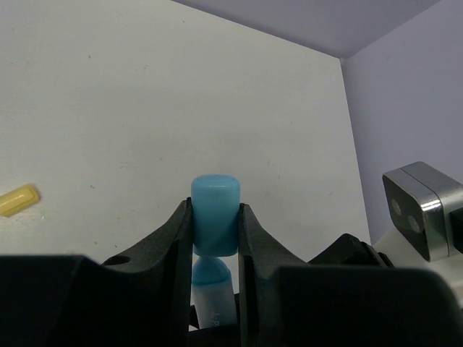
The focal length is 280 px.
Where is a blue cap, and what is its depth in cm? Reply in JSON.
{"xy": [214, 191], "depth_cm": 13.0}
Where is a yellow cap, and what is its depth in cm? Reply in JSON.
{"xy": [17, 200], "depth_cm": 32.5}
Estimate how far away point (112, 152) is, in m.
0.407
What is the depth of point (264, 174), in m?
0.545
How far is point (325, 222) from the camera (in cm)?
60.9
